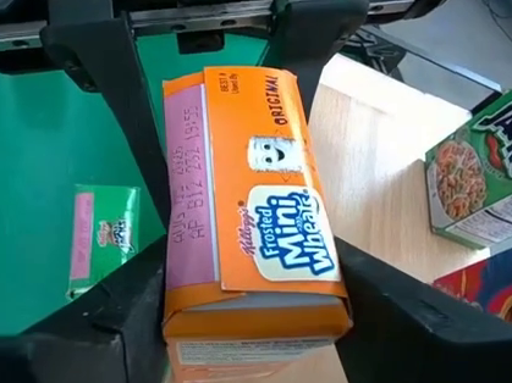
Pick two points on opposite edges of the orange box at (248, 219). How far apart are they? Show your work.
True span ≈ 3.5 cm
Endpoints: (168, 231), (324, 209)
Span in pixels = √((324 − 168)² + (231 − 209)²) = 158 px
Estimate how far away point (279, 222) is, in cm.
8.5
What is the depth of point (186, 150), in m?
0.10
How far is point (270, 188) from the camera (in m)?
0.09
